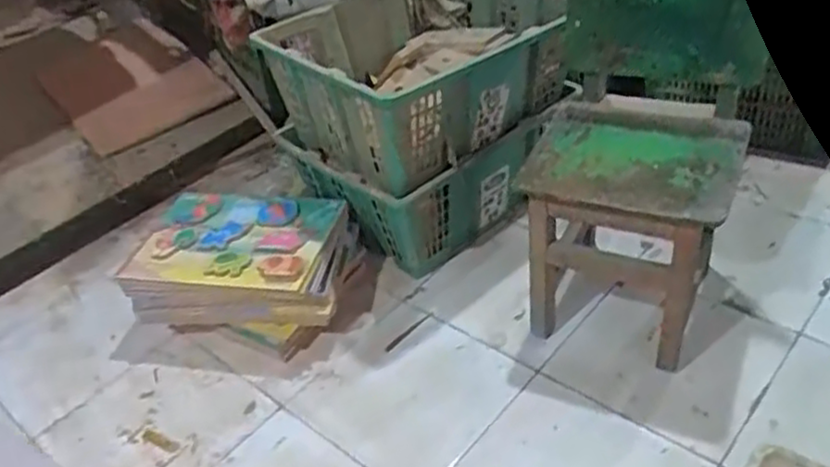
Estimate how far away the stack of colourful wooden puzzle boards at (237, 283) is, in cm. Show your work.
Endpoints: (114, 275), (345, 275)
Real size ≈ 42.2 cm
Size in pixels = 345 - 114 = 231 px
Focal length ≈ 730 px
Depth = focal length × real size / size in pixels = 730 × 42.2 / 231 = 133.4 cm
